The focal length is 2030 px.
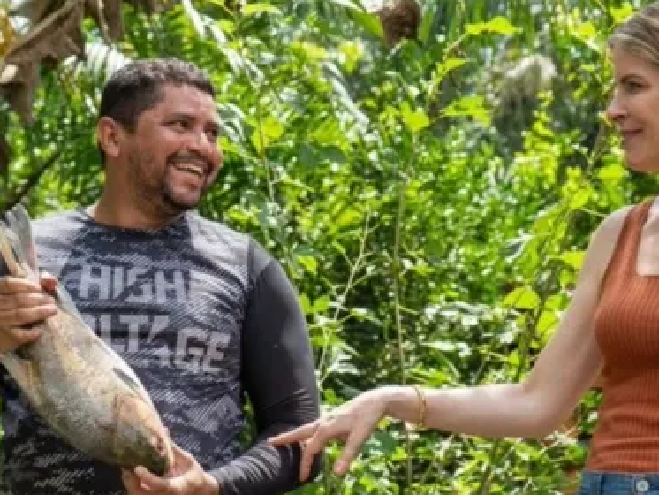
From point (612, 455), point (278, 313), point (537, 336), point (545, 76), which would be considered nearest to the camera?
point (612, 455)

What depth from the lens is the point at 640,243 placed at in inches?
108

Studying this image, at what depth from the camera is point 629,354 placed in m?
2.64

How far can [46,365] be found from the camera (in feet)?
8.87

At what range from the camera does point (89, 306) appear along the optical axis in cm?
307

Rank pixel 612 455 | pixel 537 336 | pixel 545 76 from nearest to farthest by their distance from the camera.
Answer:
1. pixel 612 455
2. pixel 537 336
3. pixel 545 76

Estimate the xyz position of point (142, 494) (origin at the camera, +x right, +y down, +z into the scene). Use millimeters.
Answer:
(-260, 343, 2828)

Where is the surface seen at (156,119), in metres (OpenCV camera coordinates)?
(-0.27, -0.20, 3.21)

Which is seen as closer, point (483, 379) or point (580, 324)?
point (580, 324)

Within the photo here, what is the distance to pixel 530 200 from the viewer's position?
6.58 meters

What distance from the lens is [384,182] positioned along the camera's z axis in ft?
18.9

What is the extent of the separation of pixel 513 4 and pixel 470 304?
4.59 metres

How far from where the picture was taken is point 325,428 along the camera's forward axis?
2.87 m

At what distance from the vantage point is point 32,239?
2.83m

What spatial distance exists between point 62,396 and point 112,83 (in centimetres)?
78

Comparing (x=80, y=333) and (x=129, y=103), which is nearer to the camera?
(x=80, y=333)

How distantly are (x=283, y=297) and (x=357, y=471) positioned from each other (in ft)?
6.23

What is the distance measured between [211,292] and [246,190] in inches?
97.0

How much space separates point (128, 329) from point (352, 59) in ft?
11.4

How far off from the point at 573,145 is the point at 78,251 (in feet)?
9.54

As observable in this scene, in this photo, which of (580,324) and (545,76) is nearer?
(580,324)

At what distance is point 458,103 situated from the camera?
5006 millimetres

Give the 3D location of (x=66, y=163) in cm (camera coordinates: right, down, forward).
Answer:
(-116, -37, 897)
